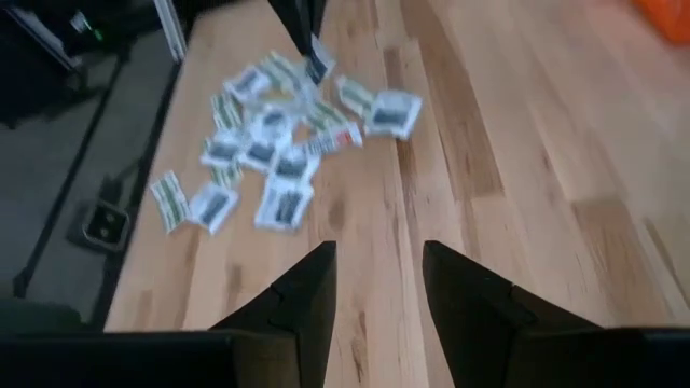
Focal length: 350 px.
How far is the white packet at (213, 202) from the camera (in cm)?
36.6
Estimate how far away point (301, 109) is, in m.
0.420
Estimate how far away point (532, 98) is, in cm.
34.1
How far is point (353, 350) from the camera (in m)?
0.273
